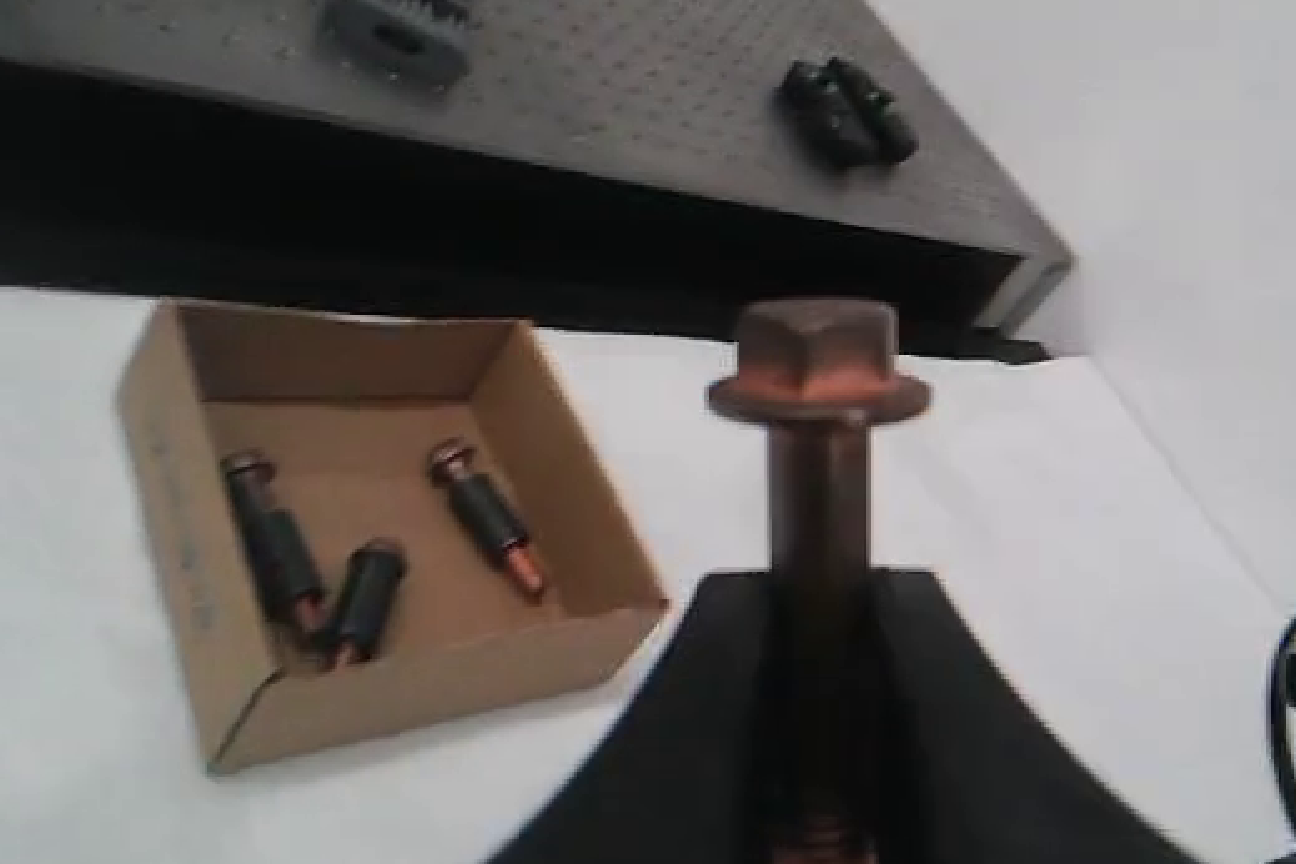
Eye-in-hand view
What's the actual width across the cardboard box?
A: 7.8 cm B: 15.4 cm
B
Looking at this photo, what's the depth of the copper-coloured flanged hex bolt seen at 485,515?
A: 21.8 cm B: 47.8 cm C: 104.8 cm
B
